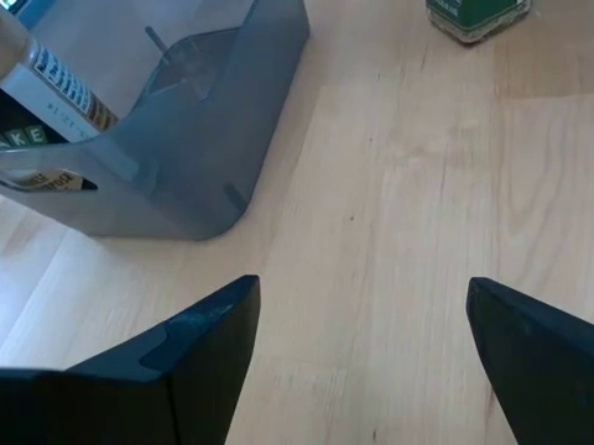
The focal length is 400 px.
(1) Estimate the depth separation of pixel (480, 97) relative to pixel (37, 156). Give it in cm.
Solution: 4.8
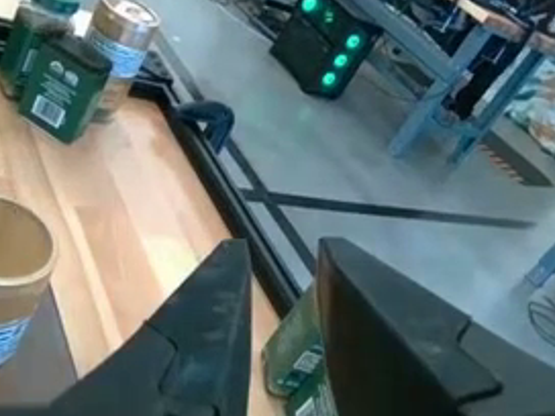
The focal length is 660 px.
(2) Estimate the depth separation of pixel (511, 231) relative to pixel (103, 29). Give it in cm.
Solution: 296.1
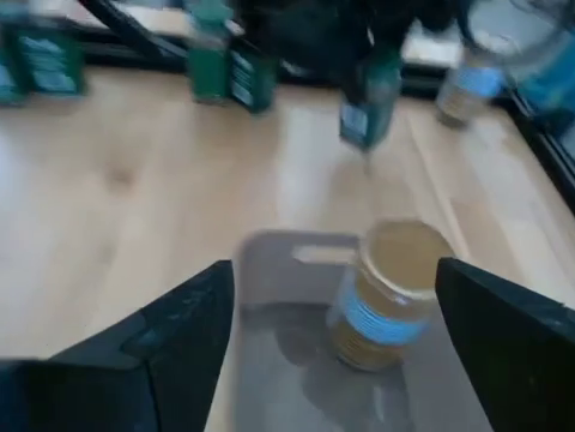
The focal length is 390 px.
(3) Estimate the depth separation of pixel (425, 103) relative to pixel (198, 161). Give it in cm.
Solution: 12.7
